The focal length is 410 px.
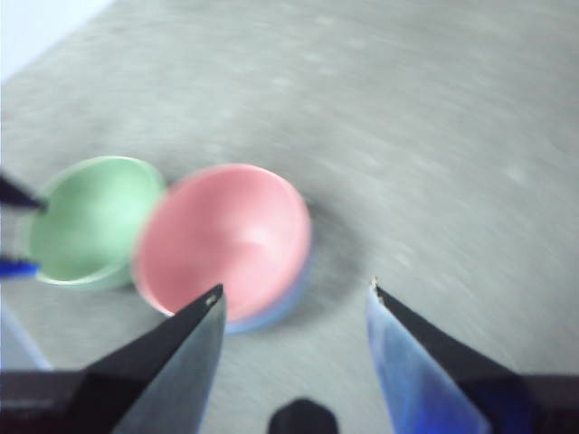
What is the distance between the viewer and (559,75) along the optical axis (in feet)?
1.579

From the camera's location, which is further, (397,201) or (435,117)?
(435,117)

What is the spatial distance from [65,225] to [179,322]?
0.414m

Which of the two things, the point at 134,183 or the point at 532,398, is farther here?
the point at 134,183

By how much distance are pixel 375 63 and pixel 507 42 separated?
168 mm

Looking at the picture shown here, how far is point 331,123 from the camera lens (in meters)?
0.511

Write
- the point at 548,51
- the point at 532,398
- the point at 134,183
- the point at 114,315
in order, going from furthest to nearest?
the point at 548,51
the point at 134,183
the point at 114,315
the point at 532,398

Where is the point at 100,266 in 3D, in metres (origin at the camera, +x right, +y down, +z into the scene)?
(-0.215, 0.056, 0.450)

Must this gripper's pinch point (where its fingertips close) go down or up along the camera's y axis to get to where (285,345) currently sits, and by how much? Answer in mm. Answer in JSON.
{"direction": "down", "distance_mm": 90}

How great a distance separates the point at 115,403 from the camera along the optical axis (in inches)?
2.56

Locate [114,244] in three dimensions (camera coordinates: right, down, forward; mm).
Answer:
(-210, 33, 471)

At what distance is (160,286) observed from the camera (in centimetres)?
35.1

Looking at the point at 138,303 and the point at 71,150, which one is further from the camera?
the point at 71,150

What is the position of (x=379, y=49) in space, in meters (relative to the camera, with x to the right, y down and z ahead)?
(0.115, -0.231, 0.568)

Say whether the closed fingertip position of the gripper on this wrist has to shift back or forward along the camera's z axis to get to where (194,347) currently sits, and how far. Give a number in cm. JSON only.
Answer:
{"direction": "back", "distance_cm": 2.5}

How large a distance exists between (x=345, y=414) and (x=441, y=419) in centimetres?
28.3

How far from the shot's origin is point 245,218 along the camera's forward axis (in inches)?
16.58

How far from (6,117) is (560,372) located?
790mm

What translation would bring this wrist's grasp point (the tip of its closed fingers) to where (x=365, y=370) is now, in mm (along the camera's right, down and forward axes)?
(58, 103, 228)

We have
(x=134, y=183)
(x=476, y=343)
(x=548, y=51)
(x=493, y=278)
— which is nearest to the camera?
(x=476, y=343)

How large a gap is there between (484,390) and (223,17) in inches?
28.75

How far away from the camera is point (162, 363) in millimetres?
82

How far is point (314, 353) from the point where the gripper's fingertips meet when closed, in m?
0.261

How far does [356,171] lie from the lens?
18.25 inches

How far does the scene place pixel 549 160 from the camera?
42.3 cm

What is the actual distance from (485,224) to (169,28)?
59.5 centimetres

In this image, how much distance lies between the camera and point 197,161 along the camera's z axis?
519 mm
